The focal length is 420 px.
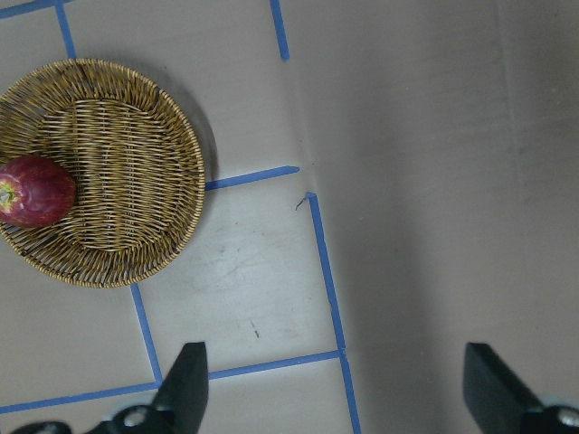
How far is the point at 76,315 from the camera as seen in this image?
0.518 meters

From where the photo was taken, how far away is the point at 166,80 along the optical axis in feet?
1.559

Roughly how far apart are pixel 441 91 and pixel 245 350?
15.12 inches

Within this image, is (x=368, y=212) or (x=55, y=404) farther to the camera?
(x=55, y=404)

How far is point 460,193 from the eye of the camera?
0.486 meters

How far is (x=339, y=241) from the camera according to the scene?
0.498 metres

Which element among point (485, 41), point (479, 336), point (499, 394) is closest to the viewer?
point (499, 394)

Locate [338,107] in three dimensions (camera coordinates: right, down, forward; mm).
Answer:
(51, -124, 476)

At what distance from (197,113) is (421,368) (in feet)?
1.343

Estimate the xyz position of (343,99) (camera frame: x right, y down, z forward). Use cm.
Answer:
(5.6, -13.2, 47.4)

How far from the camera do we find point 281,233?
49.8cm

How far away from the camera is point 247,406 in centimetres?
53.1

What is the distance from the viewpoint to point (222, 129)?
0.482 m

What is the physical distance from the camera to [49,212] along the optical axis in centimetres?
43.9

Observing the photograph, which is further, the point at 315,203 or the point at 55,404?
the point at 55,404

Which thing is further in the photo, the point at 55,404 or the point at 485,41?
the point at 55,404

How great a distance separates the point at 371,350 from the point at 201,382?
0.412 metres

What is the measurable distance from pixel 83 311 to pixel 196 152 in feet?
0.828

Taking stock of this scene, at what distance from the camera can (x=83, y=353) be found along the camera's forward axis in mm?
525

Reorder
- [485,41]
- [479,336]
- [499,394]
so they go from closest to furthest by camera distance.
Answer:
[499,394]
[485,41]
[479,336]

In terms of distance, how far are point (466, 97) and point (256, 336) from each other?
37.4cm

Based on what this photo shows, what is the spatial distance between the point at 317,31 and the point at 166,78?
0.177 metres

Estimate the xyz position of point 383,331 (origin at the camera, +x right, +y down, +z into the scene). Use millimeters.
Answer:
(110, 141, 513)
